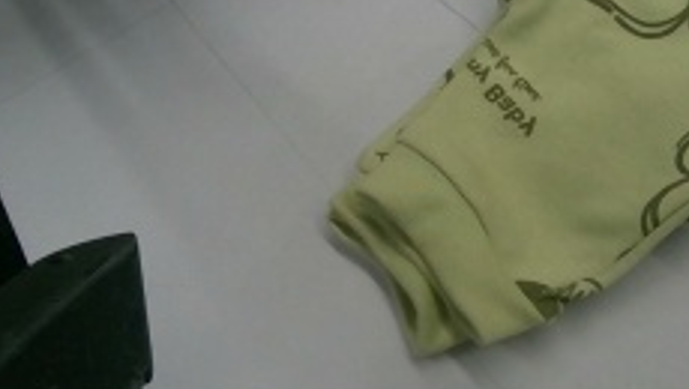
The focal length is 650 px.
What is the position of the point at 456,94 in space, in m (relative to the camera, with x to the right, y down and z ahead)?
(0.039, -0.034, 0.221)

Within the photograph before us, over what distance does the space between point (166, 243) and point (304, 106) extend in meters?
0.077

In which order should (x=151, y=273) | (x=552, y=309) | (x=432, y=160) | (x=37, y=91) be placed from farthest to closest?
1. (x=37, y=91)
2. (x=151, y=273)
3. (x=432, y=160)
4. (x=552, y=309)

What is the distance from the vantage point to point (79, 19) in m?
0.336

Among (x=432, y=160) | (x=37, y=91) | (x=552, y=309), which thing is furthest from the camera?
(x=37, y=91)

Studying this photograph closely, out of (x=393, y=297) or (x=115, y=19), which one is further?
(x=115, y=19)

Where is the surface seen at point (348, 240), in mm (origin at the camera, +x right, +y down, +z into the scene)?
(2, 16, 226)

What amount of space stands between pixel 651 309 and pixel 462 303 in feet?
0.203

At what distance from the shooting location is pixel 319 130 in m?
0.263

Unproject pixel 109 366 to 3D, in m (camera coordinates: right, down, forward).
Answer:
(-0.028, 0.021, 0.081)

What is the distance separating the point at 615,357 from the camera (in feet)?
0.617

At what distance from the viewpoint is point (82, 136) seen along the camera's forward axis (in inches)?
11.47

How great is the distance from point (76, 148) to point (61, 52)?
6.4cm

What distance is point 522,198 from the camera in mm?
203

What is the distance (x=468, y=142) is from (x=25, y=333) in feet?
0.541

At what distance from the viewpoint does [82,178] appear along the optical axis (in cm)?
27.8

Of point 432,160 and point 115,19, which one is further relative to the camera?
point 115,19

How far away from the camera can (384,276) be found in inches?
8.69

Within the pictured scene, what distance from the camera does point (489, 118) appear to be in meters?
0.216

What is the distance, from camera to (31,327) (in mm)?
68

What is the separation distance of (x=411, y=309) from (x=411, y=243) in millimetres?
22

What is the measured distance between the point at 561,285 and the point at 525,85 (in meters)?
0.071
